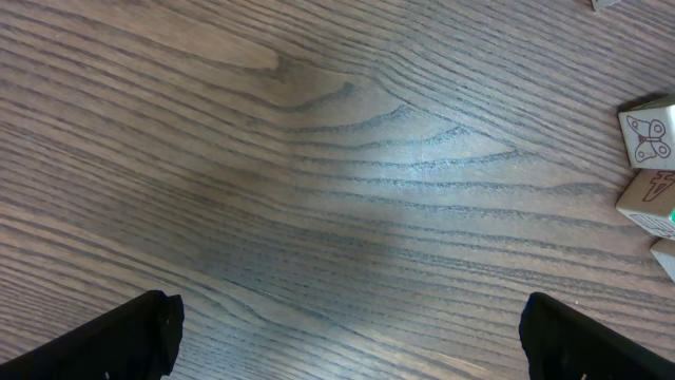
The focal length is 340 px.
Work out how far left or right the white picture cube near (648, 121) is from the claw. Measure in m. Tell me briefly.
0.148 m to the right, roughly.
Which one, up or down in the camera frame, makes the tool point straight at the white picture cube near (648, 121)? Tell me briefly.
Up.
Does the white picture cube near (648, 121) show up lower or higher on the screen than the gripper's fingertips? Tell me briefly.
The white picture cube near (648, 121) is higher in the picture.
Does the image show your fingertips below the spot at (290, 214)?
Yes.
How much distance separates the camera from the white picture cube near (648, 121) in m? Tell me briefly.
Depth: 0.162 m.
